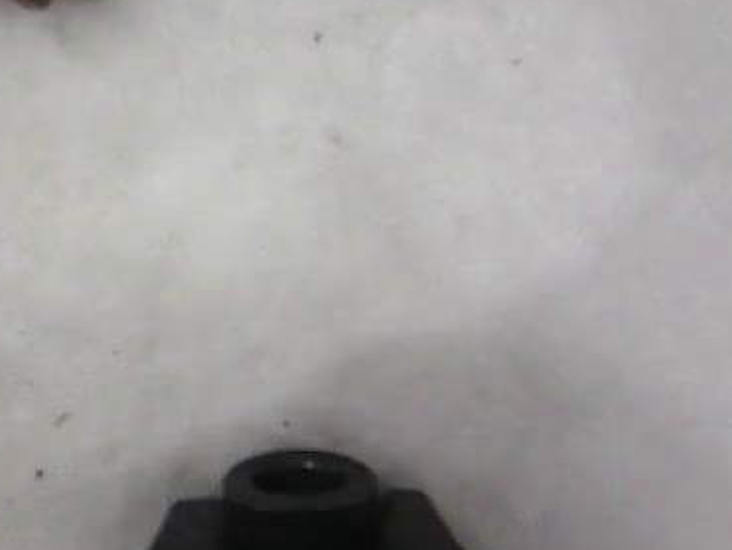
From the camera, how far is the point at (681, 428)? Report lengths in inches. 4.6 in.
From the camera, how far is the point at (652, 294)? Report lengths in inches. 4.5 in.
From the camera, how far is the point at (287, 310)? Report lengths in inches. 4.3 in.
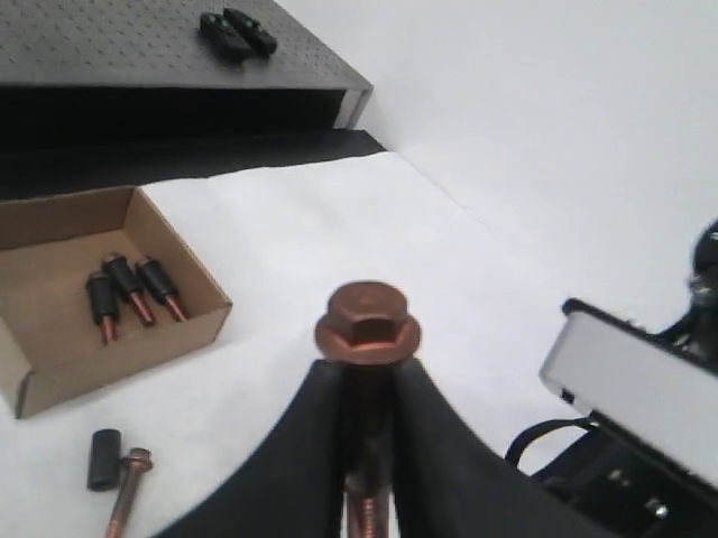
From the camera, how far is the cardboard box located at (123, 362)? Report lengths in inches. 15.2 in.
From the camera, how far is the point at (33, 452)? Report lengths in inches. 13.4 in.
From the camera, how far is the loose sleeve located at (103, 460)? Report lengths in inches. 13.4 in.
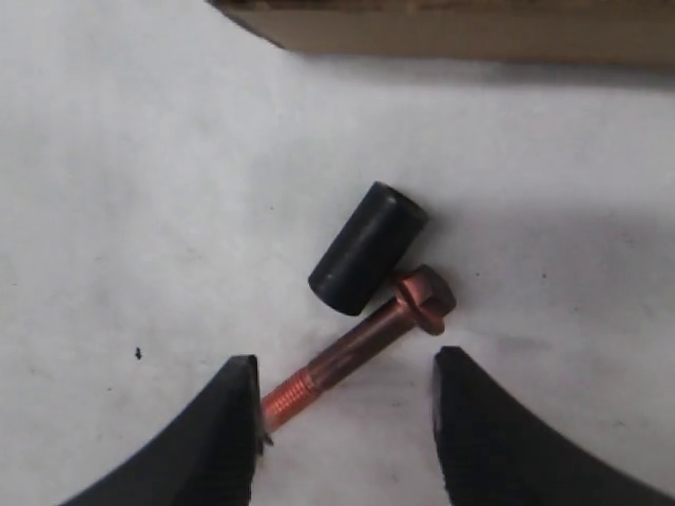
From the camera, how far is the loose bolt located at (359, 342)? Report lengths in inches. 5.6 in.
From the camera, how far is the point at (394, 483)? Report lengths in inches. 5.9 in.
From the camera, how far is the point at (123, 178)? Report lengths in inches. 5.7 in.
